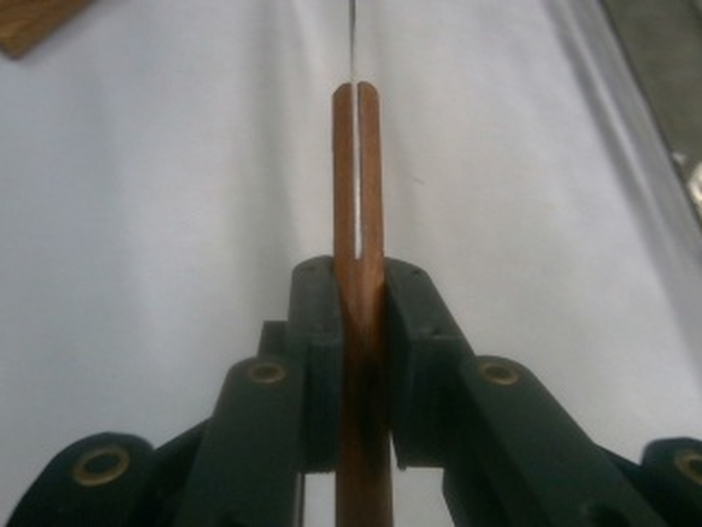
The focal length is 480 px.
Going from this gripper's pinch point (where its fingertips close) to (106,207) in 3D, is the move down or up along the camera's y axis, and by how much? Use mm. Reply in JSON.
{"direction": "up", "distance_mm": 23}

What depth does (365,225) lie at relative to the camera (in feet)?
0.310

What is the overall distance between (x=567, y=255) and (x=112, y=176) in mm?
152

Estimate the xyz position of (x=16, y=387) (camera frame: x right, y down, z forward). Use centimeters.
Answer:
(-9.0, 3.3, 12.0)

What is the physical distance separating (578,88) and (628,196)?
0.046 m

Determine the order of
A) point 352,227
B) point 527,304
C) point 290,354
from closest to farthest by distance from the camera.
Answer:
point 290,354
point 352,227
point 527,304

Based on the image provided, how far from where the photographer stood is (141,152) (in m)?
0.145

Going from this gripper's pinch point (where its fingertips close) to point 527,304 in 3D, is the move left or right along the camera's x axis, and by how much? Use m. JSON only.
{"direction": "right", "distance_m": 0.058}

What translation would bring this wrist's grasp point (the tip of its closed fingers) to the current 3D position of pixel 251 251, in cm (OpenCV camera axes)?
(-3.1, -1.0, 3.3)

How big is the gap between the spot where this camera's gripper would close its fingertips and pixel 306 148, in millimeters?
66

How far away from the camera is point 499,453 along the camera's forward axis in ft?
0.182

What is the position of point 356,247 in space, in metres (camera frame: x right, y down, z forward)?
(0.001, -0.003, 0.093)

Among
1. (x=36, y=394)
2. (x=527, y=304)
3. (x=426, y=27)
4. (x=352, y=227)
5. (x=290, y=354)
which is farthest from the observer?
(x=426, y=27)

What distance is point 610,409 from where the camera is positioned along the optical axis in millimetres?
159

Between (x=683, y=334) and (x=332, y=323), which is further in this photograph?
(x=683, y=334)

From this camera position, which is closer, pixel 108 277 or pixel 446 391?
pixel 446 391

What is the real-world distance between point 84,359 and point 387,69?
0.456 ft

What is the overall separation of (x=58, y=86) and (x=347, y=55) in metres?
0.098

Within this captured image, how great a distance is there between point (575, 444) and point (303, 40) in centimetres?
15.8

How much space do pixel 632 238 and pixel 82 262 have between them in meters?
0.185

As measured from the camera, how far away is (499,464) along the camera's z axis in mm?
55

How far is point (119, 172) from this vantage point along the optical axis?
142mm

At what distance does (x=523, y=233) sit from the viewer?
0.169 meters

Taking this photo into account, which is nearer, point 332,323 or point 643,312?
point 332,323

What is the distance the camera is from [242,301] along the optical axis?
0.461 ft

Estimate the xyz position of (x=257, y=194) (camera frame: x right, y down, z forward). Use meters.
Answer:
(-0.030, -0.022, 0.151)

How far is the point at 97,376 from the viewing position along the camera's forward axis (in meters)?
0.126
